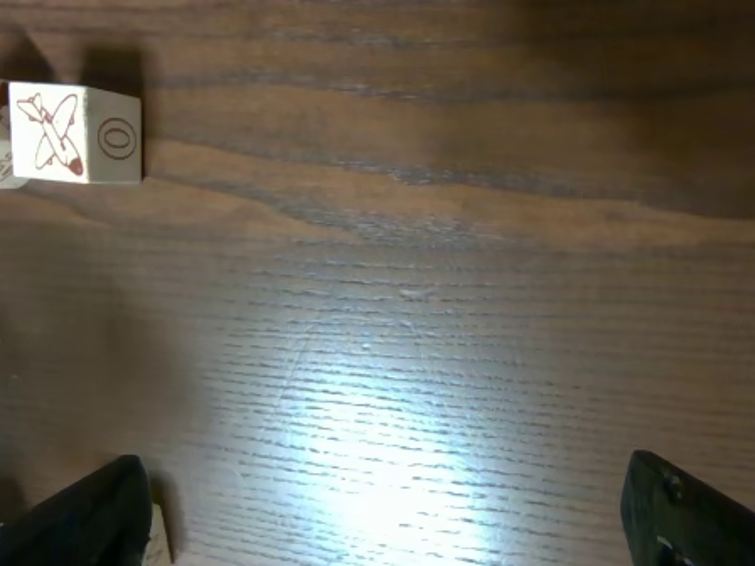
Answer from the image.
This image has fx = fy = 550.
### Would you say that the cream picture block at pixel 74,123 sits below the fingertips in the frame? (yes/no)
No.

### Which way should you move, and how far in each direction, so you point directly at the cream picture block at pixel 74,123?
9.5cm to the left / 5.1cm up.

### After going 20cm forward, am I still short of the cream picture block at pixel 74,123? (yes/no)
No.

